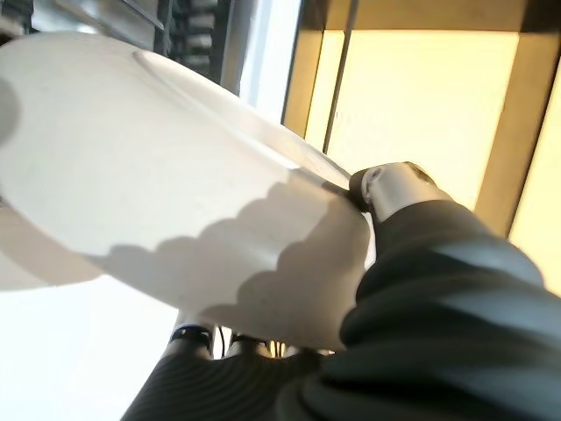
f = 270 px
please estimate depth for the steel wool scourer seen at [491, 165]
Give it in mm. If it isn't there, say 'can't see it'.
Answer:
can't see it
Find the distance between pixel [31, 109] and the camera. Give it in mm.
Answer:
76
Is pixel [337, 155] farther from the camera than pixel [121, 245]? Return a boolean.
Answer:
True
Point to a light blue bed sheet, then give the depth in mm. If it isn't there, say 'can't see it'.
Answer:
can't see it
